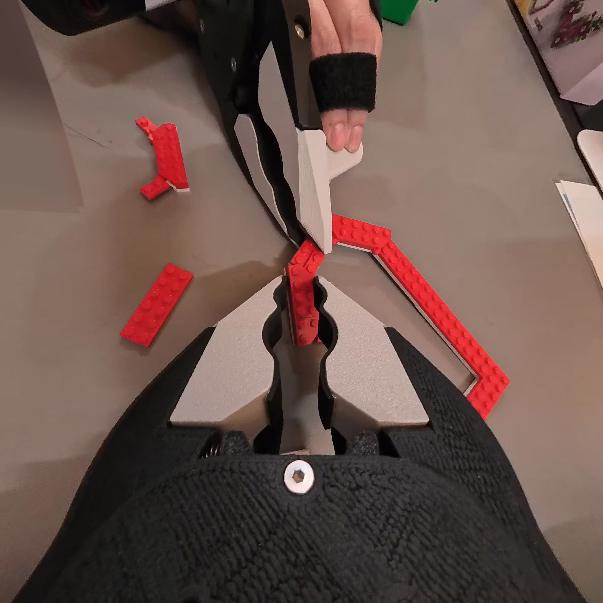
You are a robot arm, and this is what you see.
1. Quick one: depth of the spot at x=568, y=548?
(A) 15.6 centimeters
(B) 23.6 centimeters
(A) 15.6 centimeters
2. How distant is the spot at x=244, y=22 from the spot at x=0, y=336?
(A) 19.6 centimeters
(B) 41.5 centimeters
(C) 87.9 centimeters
(A) 19.6 centimeters
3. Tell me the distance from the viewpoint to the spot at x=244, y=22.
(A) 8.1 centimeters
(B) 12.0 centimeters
(B) 12.0 centimeters
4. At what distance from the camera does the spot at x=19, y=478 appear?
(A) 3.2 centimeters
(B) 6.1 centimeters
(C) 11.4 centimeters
(C) 11.4 centimeters
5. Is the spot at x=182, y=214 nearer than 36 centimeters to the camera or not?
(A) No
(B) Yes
(B) Yes
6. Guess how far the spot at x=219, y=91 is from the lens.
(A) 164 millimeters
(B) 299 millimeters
(A) 164 millimeters
